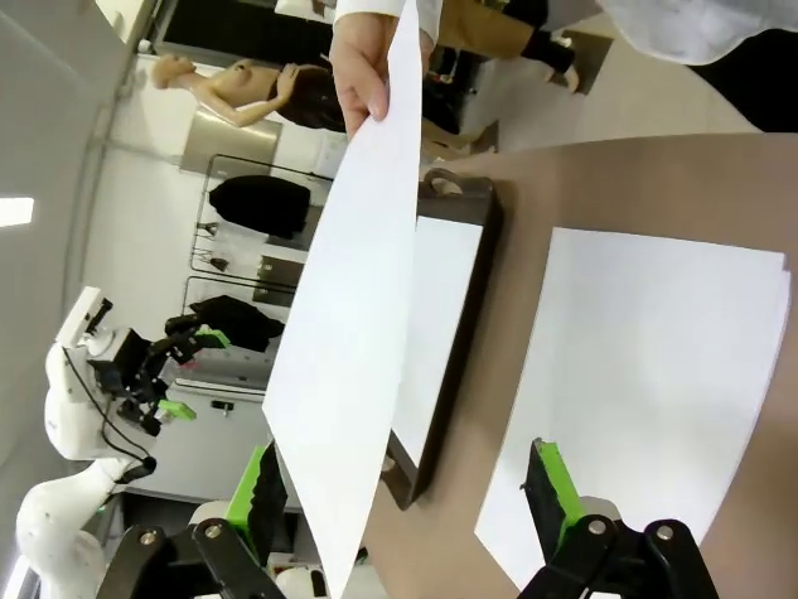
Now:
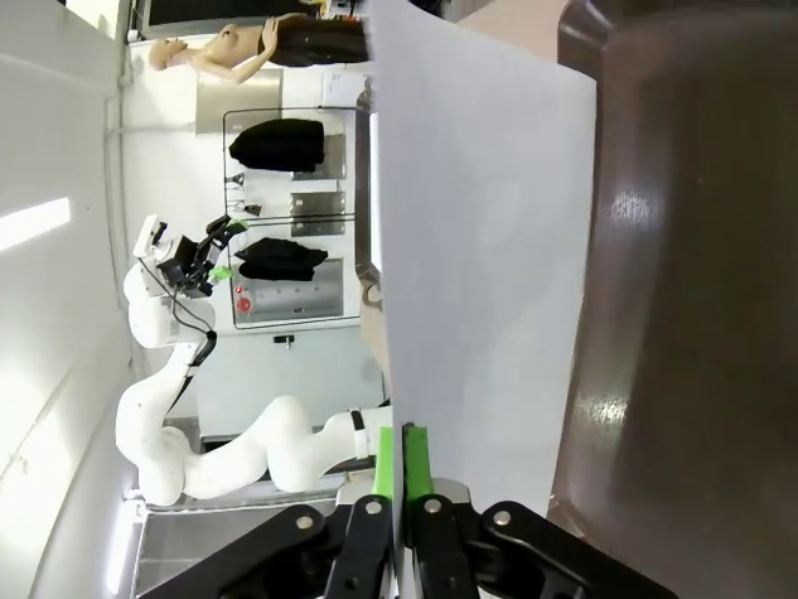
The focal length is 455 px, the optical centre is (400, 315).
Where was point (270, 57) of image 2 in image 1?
[280, 107]
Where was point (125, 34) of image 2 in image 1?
[137, 42]
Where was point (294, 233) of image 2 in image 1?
[255, 298]
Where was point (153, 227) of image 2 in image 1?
[91, 307]
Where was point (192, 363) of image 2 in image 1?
[119, 480]
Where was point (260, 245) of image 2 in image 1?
[217, 302]
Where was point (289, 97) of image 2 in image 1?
[282, 155]
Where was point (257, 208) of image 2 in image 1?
[224, 263]
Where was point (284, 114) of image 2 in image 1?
[273, 171]
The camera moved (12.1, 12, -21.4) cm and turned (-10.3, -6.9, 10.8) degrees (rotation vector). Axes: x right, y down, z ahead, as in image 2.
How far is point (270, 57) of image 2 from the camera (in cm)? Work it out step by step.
Match in image 1: (280, 107)
Lens distortion: too large to triangulate
Depth by eye ≈ 179.0 cm
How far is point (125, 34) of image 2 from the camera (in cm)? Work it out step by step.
Match in image 1: (137, 42)
Lens distortion: too large to triangulate
Depth by eye ≈ 315.1 cm
